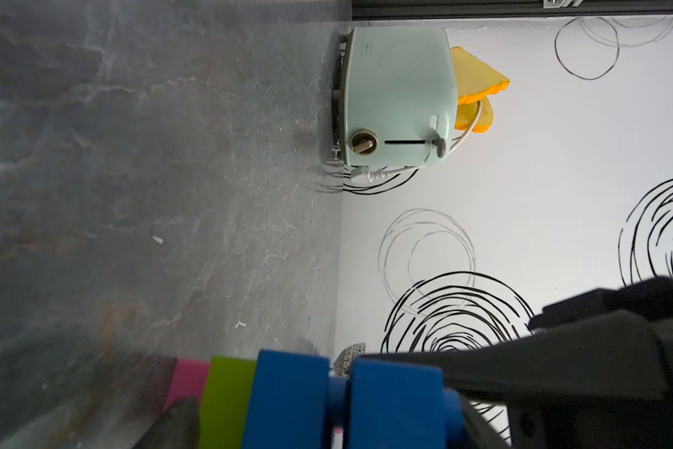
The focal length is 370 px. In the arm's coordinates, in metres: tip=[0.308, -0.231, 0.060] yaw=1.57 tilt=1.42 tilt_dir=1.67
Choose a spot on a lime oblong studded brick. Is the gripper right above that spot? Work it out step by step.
Lime oblong studded brick: at (229, 382)
Spot straight below the gripper: (236, 399)
Gap right in the picture ≈ 0.003 m
Gap up in the picture ≈ 0.002 m
Picture right, in the arm's axes = (cos(yaw), sin(yaw)) = (cos(1.57), sin(1.57)) = (0.001, 1.000)
Picture up, in the arm's axes = (-sin(yaw), cos(yaw)) = (-1.000, 0.001)
Move = gap right * picture right + gap up * picture up = 0.003 * (0.001, 1.000) + 0.002 * (-1.000, 0.001) = (-0.002, 0.003) m
Goal = tip + move = (0.308, -0.231) + (-0.002, 0.003) = (0.306, -0.228) m
Distance to move = sqrt((-0.002)^2 + 0.003^2) = 0.004 m
Lined up (within 0.02 m)? 0.004 < 0.02, so yes
